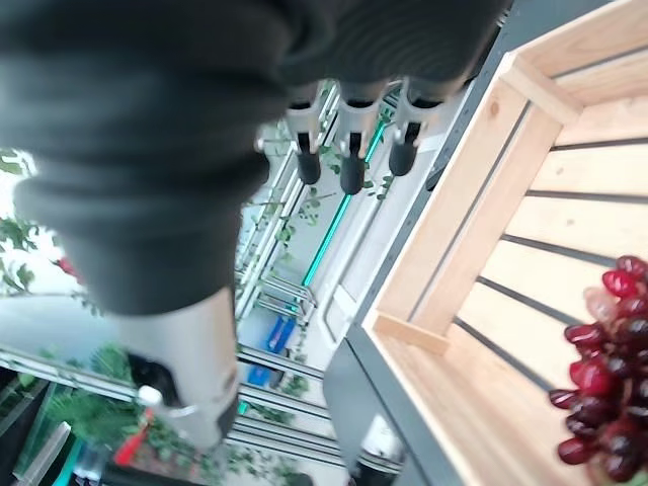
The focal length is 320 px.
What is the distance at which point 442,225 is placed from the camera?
402mm

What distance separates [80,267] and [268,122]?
0.159 ft

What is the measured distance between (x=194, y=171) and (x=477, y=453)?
0.29 meters

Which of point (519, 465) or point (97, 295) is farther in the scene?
point (519, 465)

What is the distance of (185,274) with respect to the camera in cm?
6.9

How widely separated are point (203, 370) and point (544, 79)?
0.46 metres

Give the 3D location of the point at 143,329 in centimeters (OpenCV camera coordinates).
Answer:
(-3.9, 1.7, 7.5)

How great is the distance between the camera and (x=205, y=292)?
75mm

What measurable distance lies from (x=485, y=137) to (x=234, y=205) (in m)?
0.41

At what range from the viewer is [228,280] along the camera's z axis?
0.263ft

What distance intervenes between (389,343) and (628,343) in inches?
8.49

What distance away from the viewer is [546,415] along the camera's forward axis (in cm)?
28.4

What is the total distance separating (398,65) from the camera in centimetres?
7.4

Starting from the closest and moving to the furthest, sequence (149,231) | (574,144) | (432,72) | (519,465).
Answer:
(149,231), (432,72), (519,465), (574,144)

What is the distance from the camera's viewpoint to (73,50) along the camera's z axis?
4.0cm

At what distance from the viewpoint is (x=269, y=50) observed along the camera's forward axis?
5.1 cm

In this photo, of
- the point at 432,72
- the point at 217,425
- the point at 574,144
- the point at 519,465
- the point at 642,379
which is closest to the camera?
the point at 432,72

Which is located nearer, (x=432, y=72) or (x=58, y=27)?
(x=58, y=27)

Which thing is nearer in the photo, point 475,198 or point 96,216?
point 96,216

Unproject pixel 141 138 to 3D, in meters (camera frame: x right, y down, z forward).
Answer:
(-0.026, -0.019, 0.050)

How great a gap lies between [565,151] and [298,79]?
437 millimetres

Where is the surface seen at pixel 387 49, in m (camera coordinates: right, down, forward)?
(0.017, -0.045, 0.068)

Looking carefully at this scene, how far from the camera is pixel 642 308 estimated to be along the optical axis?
19.3 cm
